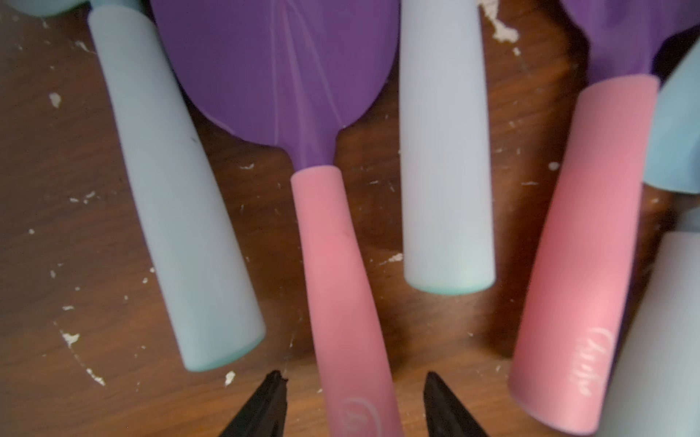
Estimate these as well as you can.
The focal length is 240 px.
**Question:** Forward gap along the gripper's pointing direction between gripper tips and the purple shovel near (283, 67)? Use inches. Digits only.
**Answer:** 1.4

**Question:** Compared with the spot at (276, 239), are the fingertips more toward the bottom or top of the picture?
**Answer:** bottom

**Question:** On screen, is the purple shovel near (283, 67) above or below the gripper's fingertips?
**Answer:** above

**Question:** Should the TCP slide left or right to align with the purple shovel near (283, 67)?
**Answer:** left

